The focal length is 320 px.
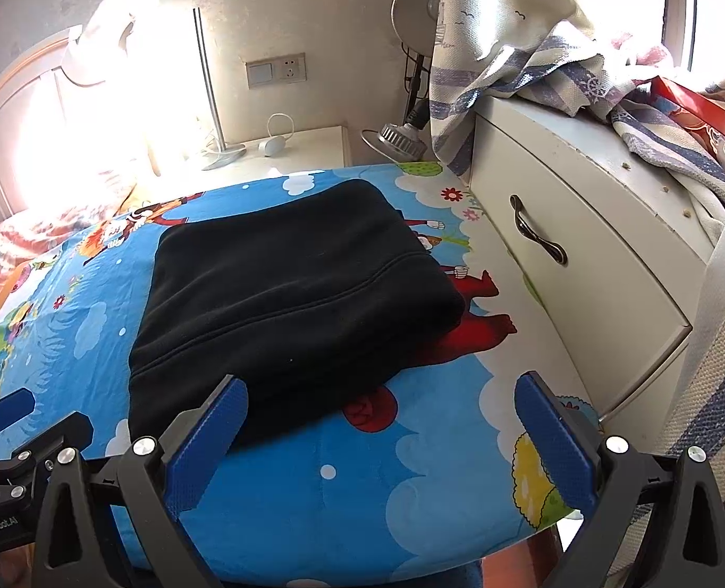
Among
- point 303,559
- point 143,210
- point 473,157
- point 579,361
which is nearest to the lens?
point 303,559

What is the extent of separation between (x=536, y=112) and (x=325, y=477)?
443 mm

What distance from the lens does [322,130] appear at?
862 mm

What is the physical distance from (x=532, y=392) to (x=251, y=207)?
51.3 centimetres

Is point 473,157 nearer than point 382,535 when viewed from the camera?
No

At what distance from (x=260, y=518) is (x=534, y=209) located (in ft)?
1.339

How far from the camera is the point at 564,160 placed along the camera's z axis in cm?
24.2

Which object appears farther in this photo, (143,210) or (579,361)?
(143,210)

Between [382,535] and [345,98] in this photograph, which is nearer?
[382,535]

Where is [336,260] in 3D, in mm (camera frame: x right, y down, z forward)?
(-24, -31, 294)

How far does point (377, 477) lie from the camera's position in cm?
22.5

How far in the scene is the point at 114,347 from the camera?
32.6cm

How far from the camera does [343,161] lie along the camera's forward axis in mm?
675

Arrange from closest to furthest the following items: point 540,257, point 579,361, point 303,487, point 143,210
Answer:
1. point 303,487
2. point 579,361
3. point 540,257
4. point 143,210

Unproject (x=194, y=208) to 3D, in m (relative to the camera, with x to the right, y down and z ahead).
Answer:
(-0.315, -0.156, 0.532)

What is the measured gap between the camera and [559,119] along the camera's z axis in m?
0.293

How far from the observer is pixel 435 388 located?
274 mm

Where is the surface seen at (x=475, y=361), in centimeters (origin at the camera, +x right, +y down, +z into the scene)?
(10.6, 6.5, 28.9)

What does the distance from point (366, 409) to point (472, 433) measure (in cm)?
9.2

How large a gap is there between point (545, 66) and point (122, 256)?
70.8 cm

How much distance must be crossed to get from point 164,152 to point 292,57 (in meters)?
0.505

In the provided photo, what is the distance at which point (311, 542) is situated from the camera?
189 mm

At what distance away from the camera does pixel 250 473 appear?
23.0cm
